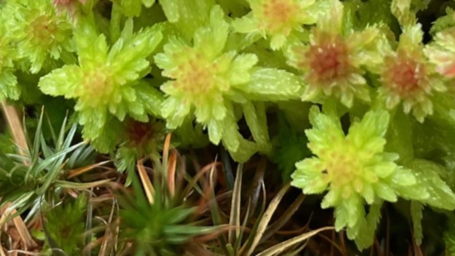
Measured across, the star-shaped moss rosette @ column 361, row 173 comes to 1.5 centimeters.
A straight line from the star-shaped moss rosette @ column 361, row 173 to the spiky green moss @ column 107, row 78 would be 3.4 centimeters long.
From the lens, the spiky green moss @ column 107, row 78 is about 11.8 centimeters away.
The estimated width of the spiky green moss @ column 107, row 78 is 1.4 centimeters.
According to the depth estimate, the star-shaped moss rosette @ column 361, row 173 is 11.1 centimeters from the camera.
